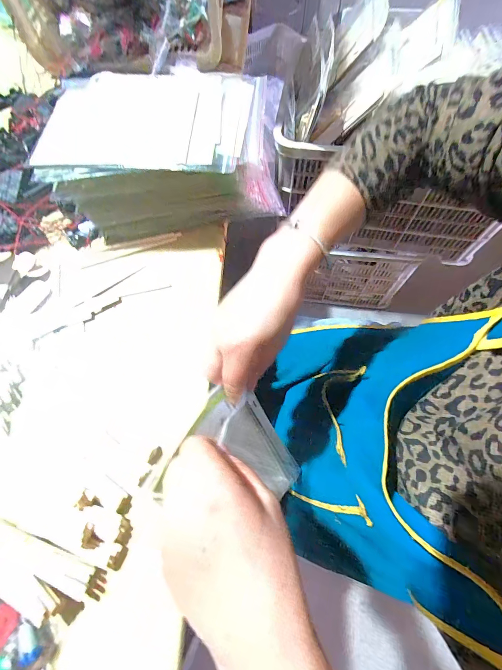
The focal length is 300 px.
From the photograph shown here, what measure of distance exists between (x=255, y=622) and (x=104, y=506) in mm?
202

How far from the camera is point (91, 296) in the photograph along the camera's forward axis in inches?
15.51

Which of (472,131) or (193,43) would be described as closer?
(472,131)

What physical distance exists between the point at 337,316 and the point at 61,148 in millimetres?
1005

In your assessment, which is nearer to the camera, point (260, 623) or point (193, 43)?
point (260, 623)

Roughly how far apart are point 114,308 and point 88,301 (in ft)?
0.123

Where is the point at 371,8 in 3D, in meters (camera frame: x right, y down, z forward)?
(0.232, -0.628, 0.568)

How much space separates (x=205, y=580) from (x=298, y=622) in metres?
0.054

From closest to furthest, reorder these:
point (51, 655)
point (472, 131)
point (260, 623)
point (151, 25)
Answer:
point (260, 623) → point (472, 131) → point (51, 655) → point (151, 25)

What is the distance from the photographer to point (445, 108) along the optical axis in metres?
0.251

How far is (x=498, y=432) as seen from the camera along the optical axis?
0.623ft

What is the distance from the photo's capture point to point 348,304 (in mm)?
1172

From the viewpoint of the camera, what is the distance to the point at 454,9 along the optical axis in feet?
2.031

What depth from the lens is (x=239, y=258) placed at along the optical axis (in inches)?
27.82

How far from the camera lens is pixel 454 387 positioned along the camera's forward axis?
0.234m

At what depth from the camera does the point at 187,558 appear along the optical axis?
6.73 inches

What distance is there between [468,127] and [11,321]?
51.8cm

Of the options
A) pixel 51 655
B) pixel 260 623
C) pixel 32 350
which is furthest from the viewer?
pixel 32 350

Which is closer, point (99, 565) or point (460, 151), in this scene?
point (460, 151)

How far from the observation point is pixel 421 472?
9.84 inches

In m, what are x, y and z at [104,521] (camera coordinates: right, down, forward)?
(-0.142, 0.181, 0.287)

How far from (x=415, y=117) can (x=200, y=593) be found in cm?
39.2

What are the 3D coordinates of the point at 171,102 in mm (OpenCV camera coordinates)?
(-106, -309, 393)
